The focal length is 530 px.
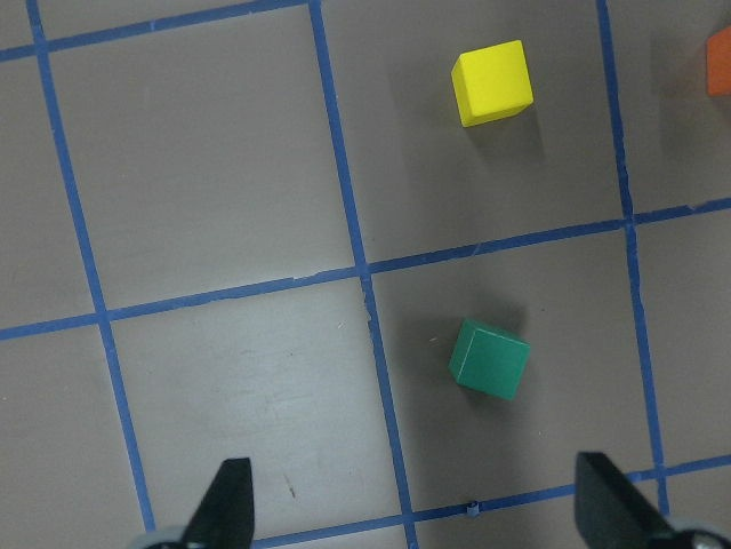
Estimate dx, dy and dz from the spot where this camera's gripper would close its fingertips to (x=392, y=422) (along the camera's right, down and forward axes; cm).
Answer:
(0.8, 8.0, 33.0)

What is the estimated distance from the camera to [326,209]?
470mm

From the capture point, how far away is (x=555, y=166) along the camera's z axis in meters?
0.47

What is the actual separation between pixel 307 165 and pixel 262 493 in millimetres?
307

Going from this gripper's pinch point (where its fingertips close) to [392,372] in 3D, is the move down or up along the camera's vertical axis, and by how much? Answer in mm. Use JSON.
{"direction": "down", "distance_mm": 32}

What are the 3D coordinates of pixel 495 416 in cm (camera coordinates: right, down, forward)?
(11.5, 13.3, 49.0)

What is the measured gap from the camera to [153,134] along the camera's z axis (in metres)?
0.46

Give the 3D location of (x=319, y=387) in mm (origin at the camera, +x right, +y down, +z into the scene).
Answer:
(-47, 104, 486)

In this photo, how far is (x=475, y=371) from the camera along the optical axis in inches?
17.06

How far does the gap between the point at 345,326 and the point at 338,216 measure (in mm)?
99

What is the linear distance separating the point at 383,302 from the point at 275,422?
15.0 centimetres

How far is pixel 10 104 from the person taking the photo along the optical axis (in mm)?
459

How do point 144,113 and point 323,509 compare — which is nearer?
point 144,113

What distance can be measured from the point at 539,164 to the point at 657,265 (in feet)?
0.47

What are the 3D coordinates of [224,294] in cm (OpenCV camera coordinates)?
(-13.2, 1.9, 47.7)

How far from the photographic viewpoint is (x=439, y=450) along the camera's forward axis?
0.49 metres

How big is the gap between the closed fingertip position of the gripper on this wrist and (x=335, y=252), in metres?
0.33

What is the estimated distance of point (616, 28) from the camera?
45.6cm

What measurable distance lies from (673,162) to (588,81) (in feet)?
0.34

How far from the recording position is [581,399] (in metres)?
0.49

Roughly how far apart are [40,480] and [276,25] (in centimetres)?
46.9

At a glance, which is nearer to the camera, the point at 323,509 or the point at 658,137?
the point at 658,137

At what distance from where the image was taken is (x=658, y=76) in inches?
18.10

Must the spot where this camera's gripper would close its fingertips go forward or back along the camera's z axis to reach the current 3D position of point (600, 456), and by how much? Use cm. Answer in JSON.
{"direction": "back", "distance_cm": 2.0}
